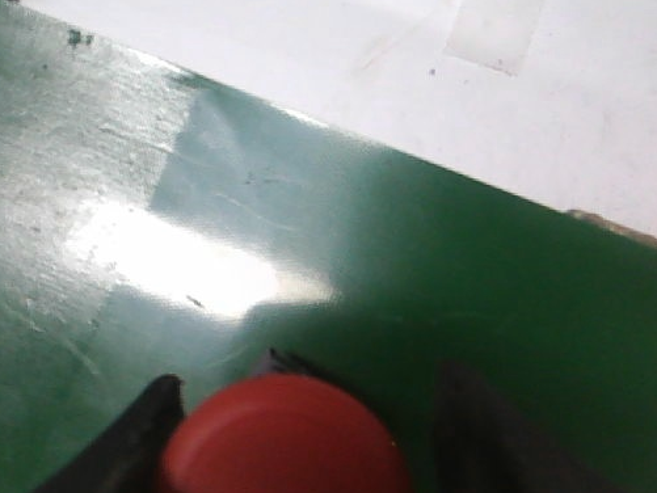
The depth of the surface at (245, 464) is 0.091 m.
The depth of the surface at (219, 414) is 0.095 m.
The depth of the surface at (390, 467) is 0.097 m.
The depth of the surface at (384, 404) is 0.166 m.
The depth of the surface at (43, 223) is 0.171 m.
